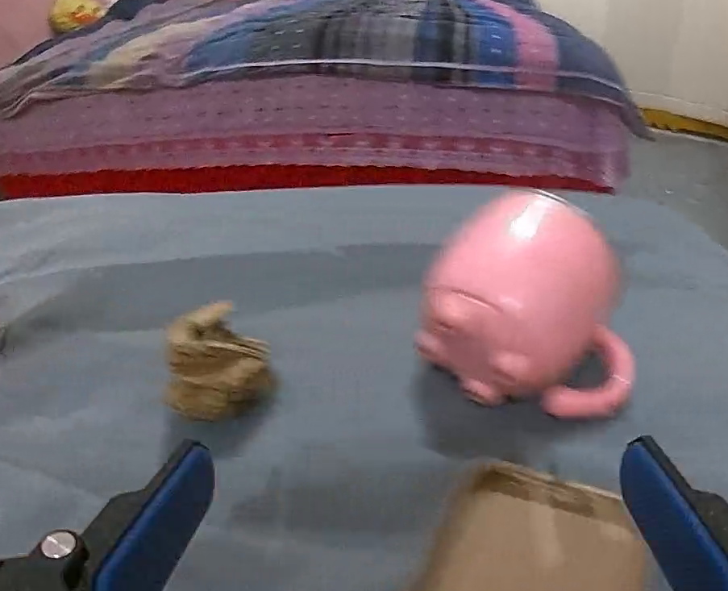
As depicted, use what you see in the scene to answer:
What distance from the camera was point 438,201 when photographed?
33.5 cm

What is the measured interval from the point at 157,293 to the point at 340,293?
0.338 feet

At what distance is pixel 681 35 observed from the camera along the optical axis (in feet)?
5.975

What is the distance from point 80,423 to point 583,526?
8.67 inches

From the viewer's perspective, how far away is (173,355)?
0.612ft

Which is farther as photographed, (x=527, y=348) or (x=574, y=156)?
(x=574, y=156)

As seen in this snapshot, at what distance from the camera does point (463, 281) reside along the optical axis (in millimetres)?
189

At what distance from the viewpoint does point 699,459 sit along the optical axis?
0.168 metres

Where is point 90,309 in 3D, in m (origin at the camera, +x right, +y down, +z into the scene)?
(-0.158, 0.008, 0.255)

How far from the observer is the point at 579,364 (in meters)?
0.218

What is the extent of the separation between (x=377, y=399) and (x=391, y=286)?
0.077m

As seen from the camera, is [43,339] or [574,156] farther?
[574,156]

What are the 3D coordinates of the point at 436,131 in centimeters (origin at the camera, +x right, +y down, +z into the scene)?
(15.2, -35.3, 102.3)

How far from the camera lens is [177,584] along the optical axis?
0.146 m

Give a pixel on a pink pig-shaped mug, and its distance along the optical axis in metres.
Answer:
[522,301], 0.179 metres

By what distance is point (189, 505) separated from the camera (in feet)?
0.309

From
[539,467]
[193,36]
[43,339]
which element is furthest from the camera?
[193,36]

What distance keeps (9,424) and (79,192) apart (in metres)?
1.286
